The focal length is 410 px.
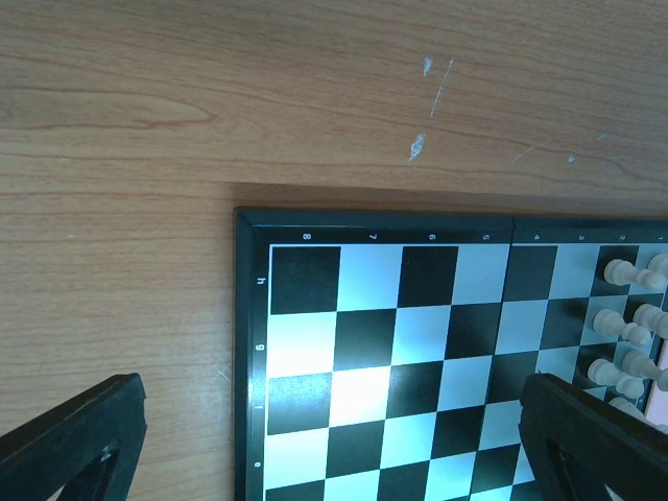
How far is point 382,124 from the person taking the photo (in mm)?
198

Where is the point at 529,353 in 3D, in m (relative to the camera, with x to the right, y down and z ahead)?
(0.117, 0.059, 0.238)

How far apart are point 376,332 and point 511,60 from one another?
0.157 metres

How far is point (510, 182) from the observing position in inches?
8.92

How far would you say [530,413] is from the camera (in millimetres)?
92

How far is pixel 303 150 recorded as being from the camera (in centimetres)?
19.0

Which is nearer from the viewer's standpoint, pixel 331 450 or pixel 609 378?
pixel 331 450

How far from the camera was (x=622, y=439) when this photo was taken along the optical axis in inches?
2.53

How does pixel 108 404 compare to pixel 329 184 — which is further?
pixel 329 184

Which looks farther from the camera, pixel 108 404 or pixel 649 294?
pixel 649 294

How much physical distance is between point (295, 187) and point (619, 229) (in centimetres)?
19.2

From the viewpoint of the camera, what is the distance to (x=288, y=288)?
185 mm

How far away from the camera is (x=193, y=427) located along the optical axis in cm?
20.6

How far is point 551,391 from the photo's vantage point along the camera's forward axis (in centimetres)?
8.4

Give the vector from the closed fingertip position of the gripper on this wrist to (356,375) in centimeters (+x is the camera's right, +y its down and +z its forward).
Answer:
(1.3, 2.8, 11.1)

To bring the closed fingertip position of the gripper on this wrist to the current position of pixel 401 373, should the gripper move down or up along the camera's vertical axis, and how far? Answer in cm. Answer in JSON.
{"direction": "down", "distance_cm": 2.9}

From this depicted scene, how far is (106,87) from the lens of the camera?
0.528 ft

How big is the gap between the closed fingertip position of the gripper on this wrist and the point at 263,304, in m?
0.094

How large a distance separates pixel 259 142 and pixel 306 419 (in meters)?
0.136

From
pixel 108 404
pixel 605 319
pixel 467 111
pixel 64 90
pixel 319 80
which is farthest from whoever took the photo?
pixel 605 319

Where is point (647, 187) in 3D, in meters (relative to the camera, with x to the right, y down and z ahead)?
(0.203, -0.042, 0.258)

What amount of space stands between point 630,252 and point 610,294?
0.028 metres

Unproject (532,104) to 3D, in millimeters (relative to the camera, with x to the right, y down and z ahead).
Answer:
(110, -80, 219)

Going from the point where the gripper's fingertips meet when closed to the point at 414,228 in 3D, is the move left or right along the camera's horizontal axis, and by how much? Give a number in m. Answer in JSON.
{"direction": "right", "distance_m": 0.040}

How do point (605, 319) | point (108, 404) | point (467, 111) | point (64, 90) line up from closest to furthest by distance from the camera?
1. point (108, 404)
2. point (64, 90)
3. point (467, 111)
4. point (605, 319)

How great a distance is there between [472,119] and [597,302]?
0.449 ft

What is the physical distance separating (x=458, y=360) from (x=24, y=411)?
21.2 centimetres
